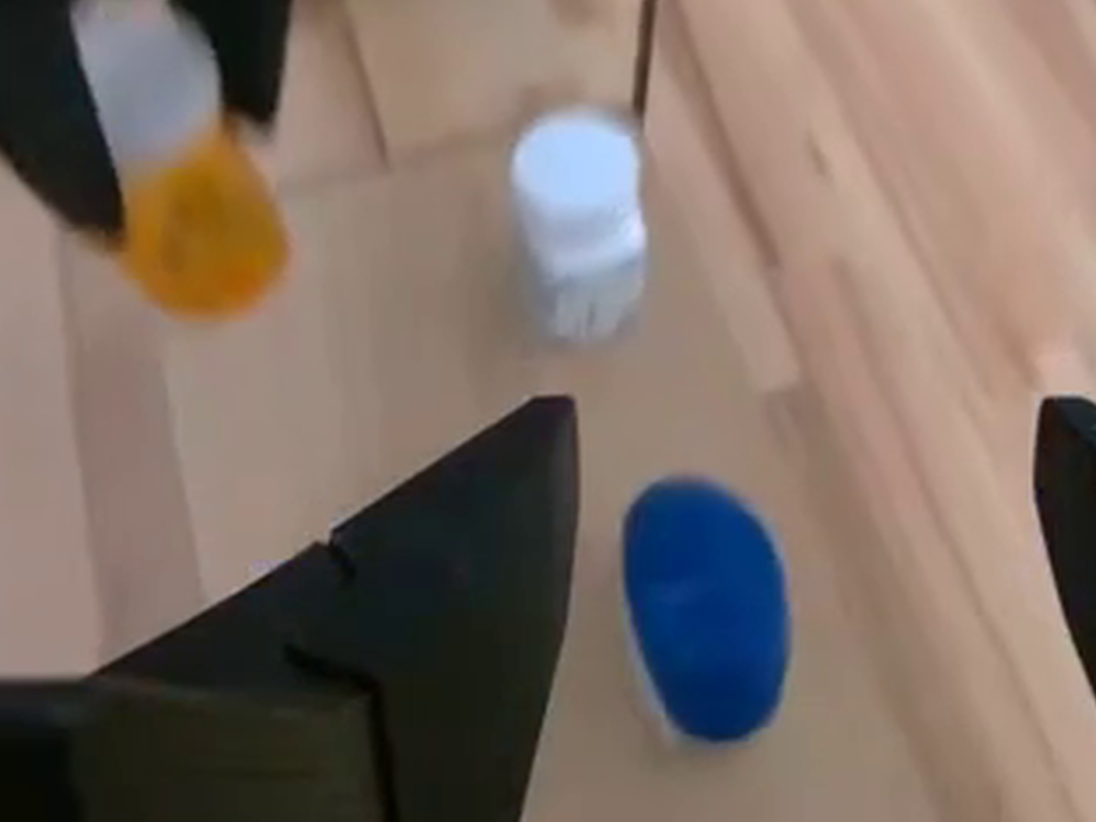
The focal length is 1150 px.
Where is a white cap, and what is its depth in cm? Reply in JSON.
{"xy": [576, 162], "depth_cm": 35.8}
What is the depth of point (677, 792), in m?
0.35
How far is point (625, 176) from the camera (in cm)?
35.7
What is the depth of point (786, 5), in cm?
57.0
